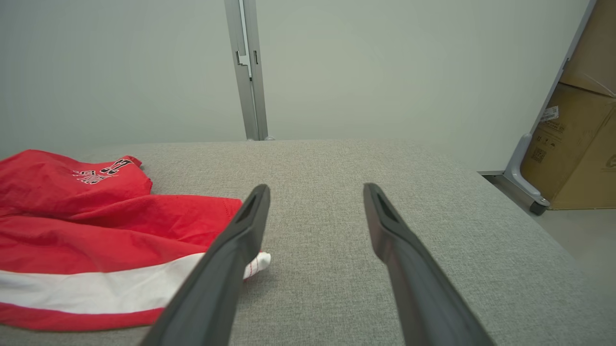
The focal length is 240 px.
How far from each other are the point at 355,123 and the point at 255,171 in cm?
47.2

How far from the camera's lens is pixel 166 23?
0.539m

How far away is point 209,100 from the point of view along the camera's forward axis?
0.644 m

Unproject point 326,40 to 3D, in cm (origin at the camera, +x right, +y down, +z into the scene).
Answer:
(4.7, -32.9, 59.8)

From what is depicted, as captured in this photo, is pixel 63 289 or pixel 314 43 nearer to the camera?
pixel 63 289

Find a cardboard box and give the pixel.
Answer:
[582,143]

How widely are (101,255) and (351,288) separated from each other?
0.212 meters

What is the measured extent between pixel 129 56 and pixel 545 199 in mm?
1356

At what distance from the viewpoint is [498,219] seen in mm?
279

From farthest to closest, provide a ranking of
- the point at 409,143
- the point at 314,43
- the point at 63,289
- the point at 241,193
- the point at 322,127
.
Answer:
1. the point at 322,127
2. the point at 314,43
3. the point at 409,143
4. the point at 241,193
5. the point at 63,289

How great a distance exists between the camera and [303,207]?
0.896 ft

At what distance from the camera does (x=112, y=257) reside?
0.639 feet

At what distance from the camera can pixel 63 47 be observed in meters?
0.536

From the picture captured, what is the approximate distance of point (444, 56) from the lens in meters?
0.642

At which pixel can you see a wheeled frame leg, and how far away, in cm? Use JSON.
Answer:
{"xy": [519, 179], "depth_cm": 86.7}

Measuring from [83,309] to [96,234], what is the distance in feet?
0.199

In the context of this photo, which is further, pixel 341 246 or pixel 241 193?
pixel 241 193

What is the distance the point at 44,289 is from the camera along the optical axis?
175mm

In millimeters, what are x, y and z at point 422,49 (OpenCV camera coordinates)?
(304, -323, 626)
